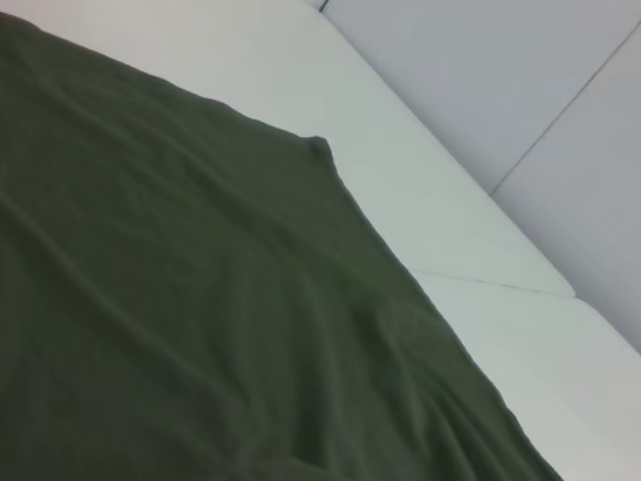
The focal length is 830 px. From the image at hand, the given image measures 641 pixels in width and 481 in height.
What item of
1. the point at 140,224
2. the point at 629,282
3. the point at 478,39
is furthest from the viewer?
the point at 478,39

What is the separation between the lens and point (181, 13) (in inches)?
31.83

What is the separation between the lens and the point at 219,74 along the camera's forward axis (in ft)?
2.441

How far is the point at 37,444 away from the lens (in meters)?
0.293

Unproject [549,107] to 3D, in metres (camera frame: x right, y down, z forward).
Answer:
(0.275, -0.159, 1.016)

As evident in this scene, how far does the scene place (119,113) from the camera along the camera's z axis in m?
0.545

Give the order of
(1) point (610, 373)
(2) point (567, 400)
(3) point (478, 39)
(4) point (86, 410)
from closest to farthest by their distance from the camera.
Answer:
(4) point (86, 410), (2) point (567, 400), (1) point (610, 373), (3) point (478, 39)

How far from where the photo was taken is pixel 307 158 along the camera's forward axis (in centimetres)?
69.8

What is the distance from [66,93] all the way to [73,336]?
22.1 cm

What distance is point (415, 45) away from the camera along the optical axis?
3.739 ft

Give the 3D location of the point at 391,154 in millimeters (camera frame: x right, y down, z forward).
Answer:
(75, -92, 891)

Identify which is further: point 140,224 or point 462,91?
point 462,91

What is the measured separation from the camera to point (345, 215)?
0.657 metres

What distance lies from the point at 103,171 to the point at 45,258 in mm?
108

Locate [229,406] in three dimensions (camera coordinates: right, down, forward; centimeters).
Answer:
(-4.1, 7.6, 37.6)

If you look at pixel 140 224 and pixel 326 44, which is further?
pixel 326 44

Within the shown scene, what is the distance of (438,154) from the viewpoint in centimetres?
102.6

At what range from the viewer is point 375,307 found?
0.544m

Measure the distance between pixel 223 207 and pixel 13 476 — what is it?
28.0 cm

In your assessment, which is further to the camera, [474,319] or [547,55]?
[547,55]

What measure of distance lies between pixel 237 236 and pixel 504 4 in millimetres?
682

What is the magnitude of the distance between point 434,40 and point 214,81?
48.7cm

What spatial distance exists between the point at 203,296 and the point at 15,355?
12.9cm
